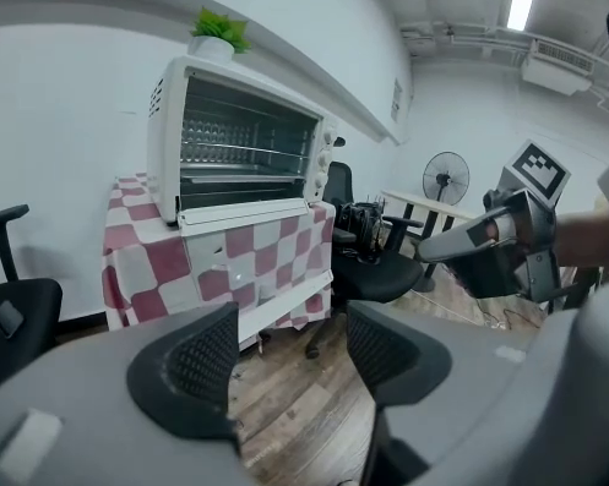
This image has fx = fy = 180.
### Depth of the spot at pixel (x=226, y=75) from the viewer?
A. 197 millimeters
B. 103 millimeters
A.

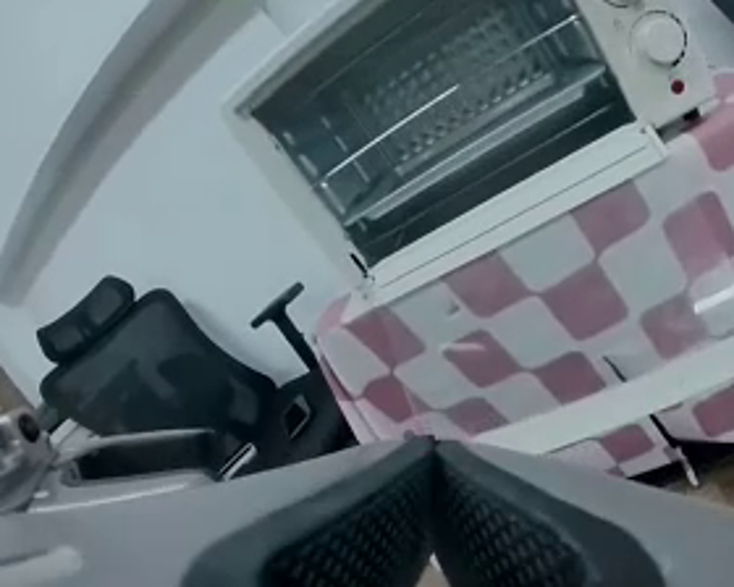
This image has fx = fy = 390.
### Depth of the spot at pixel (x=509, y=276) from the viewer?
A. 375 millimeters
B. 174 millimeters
A.

